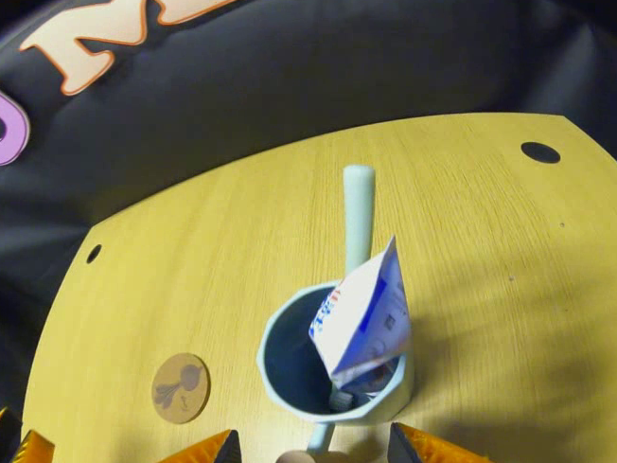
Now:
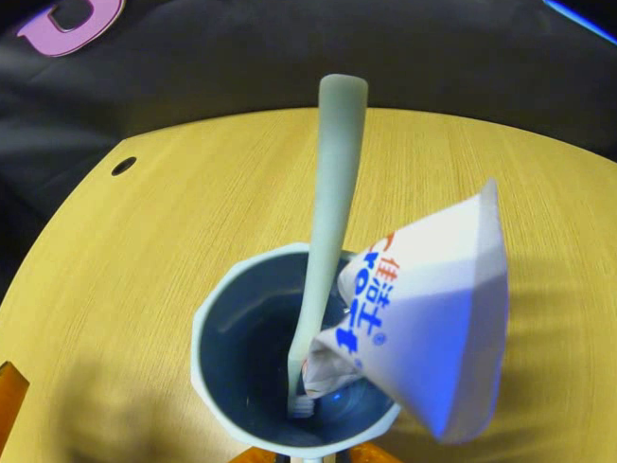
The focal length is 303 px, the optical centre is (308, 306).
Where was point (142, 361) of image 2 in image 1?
[116, 394]
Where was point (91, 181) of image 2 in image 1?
[74, 269]
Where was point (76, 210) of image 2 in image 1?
[69, 293]
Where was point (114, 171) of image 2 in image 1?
[89, 259]
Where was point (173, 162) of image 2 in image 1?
[125, 244]
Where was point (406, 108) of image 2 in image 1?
[284, 145]
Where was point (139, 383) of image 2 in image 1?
[116, 410]
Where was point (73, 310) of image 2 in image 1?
[76, 368]
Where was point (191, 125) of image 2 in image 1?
[136, 207]
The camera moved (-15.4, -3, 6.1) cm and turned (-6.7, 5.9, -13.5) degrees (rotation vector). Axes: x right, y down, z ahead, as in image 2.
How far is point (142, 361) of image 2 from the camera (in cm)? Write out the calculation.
In image 1: (116, 394)
Lens distortion: too large to triangulate
Estimated depth ≈ 25.1 cm
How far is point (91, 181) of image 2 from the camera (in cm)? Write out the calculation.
In image 1: (74, 269)
Lens distortion: too large to triangulate
Estimated depth ≈ 44.5 cm
